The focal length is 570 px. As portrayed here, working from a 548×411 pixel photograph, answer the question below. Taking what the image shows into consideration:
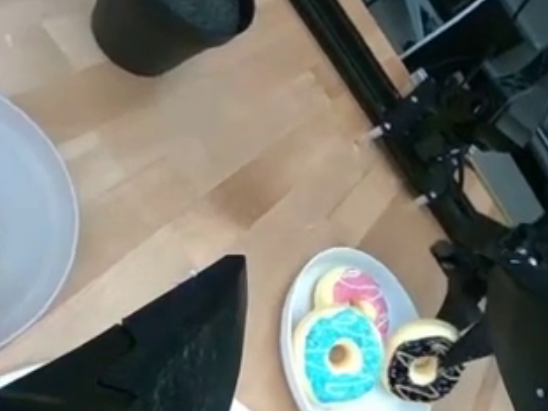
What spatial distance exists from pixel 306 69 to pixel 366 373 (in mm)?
365

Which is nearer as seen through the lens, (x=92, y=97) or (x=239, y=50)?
(x=92, y=97)

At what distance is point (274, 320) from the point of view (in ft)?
1.638

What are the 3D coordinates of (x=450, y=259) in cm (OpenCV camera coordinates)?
(18.4, 5.5, 58.8)

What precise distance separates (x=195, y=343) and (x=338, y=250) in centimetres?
48.3

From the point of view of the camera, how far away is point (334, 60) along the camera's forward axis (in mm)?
726

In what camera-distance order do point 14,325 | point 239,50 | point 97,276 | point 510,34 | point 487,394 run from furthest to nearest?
point 510,34, point 487,394, point 239,50, point 97,276, point 14,325

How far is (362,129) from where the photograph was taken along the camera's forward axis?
716 mm

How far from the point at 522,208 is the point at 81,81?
77.5 centimetres

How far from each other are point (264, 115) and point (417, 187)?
25.4cm

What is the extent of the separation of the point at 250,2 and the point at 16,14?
0.185 metres

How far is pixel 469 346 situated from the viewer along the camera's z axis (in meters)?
0.478

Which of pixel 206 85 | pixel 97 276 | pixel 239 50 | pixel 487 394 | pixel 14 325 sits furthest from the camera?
pixel 487 394

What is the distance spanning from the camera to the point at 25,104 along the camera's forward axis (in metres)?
0.416

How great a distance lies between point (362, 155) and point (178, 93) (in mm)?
263

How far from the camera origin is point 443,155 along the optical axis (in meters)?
0.721

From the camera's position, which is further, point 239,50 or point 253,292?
point 239,50

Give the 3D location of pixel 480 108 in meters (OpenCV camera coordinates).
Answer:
(0.247, -0.117, 0.664)

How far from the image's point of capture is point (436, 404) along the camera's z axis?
60.5cm

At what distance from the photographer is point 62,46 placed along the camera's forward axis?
1.494ft

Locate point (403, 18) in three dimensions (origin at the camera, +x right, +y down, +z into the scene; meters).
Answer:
(0.672, -0.972, 2.884)

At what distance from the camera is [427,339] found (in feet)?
1.594

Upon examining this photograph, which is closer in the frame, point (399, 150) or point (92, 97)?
point (92, 97)
